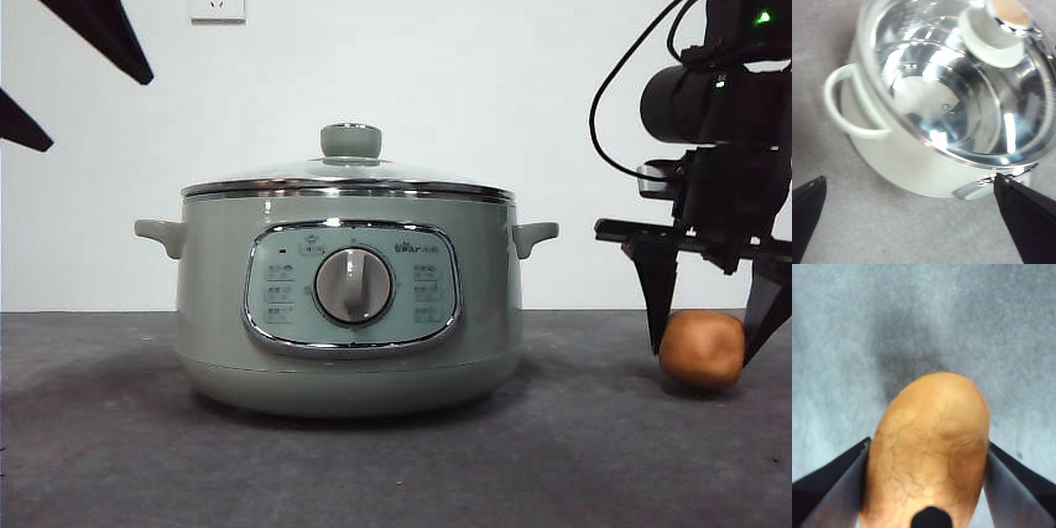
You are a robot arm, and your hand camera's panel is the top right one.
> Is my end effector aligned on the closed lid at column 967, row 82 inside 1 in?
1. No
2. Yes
1.
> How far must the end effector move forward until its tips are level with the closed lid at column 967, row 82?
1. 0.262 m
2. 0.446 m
1.
